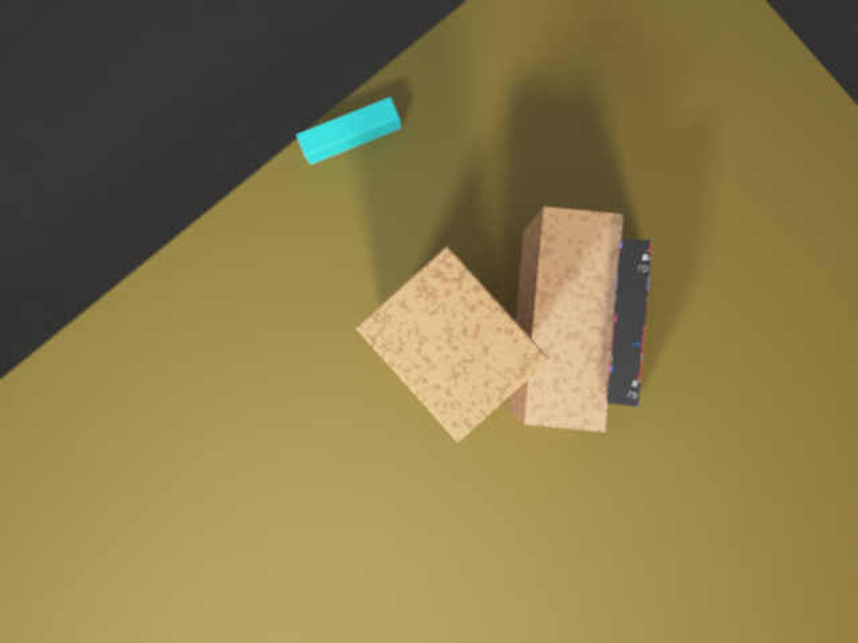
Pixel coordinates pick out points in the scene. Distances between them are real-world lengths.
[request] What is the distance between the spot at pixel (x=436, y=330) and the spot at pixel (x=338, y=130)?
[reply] 21 centimetres
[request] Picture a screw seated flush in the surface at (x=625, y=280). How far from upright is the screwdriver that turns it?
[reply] 20 deg
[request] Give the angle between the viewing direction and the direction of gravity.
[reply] 2 deg
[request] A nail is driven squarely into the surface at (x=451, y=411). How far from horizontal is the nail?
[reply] 90 deg
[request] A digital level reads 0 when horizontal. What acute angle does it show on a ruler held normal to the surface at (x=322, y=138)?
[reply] 89 deg
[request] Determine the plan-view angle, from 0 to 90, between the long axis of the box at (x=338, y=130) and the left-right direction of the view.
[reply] 22 deg
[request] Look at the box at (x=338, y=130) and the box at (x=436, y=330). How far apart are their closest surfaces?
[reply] 11 centimetres
